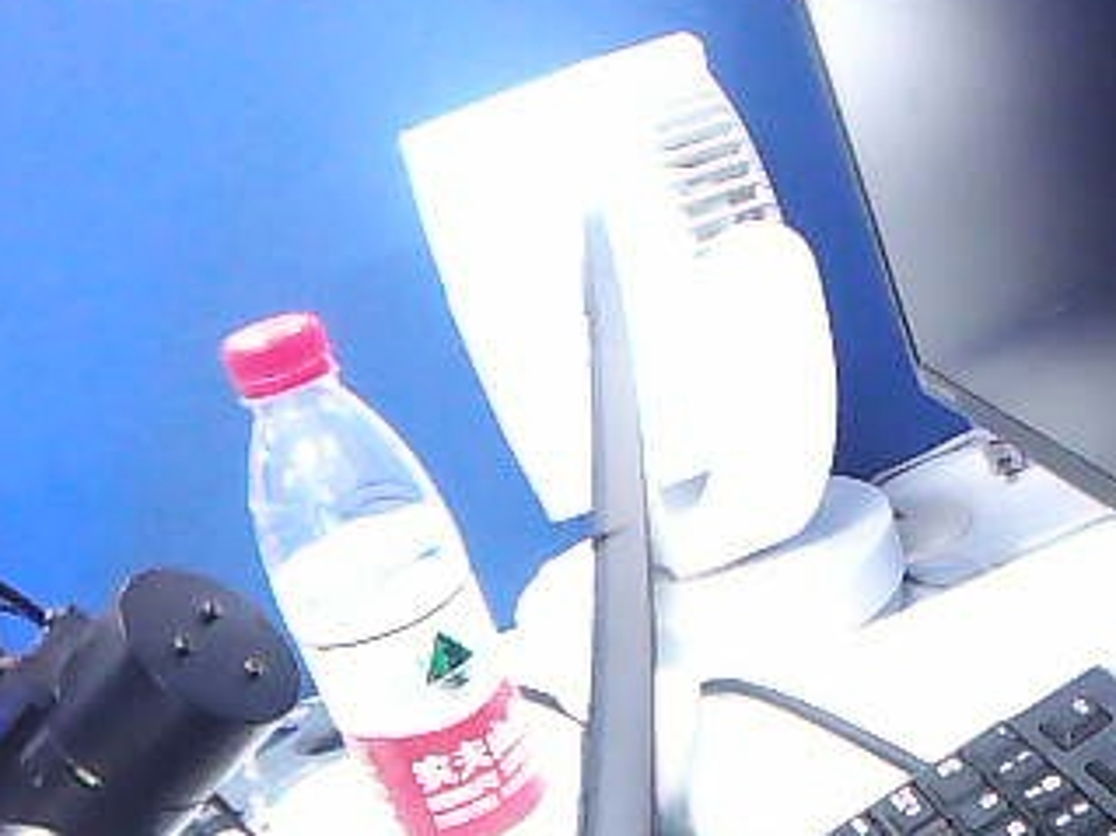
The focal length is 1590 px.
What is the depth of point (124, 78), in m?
0.735
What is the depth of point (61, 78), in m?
0.731
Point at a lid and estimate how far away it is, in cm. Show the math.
Location: (278, 355)
Endpoints: (229, 370), (325, 337)
Size in pixels = √((325 - 229)² + (370 - 337)²) = 102 px
Real size ≈ 3.0 cm
Depth = focal length · real size / size in pixels = 1590 · 3.0 / 102 = 46.8 cm
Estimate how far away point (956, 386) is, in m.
0.513
